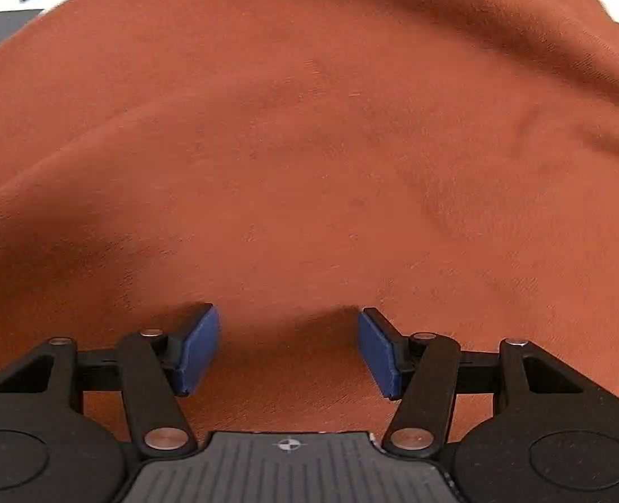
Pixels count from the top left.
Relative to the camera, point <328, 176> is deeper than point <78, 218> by 32mm.
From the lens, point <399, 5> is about 225mm away.
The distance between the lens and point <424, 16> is 225mm.
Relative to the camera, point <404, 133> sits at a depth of 206mm.
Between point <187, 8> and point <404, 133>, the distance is 155mm.
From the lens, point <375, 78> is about 216mm away.
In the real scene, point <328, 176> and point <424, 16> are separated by 132mm, point to point.
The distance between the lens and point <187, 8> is 222mm.
